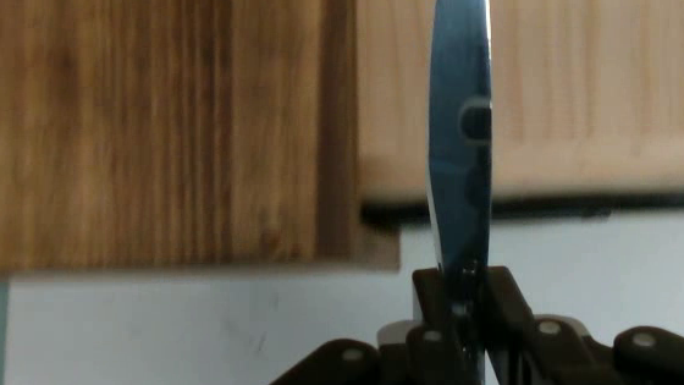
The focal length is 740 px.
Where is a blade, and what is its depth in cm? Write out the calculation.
Location: (459, 104)
Edge pixels: (429, 114), (490, 114)
Size in the image = 490 − 429 = 61 px
True size ≈ 1.4 cm
Distance from the camera = focal length × true size / size in the image = 740 × 1.4 / 61 = 17.0 cm
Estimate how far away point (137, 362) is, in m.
0.432
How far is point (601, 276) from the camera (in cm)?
38.9
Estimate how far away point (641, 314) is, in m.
0.383
